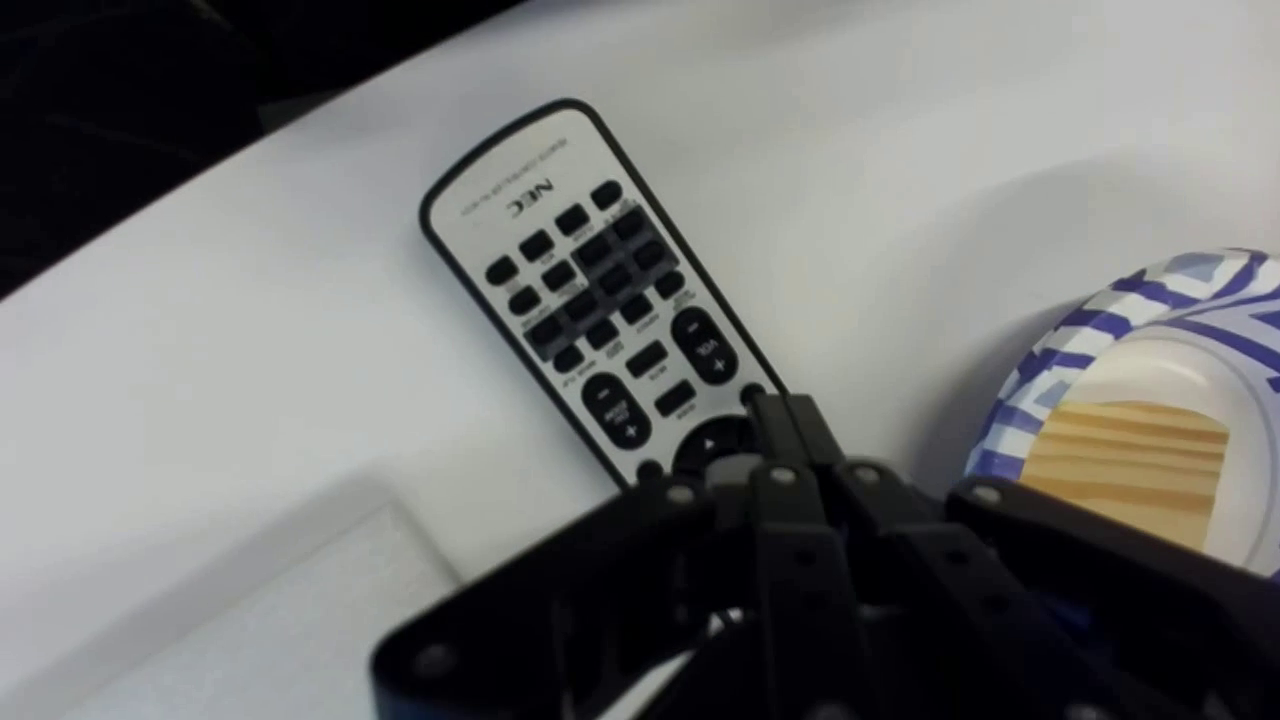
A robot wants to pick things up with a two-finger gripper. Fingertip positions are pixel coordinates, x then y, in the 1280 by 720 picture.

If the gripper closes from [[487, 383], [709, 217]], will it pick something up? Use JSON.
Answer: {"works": true}

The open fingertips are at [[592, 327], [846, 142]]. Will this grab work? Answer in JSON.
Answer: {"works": false, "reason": "finger_hits_object"}

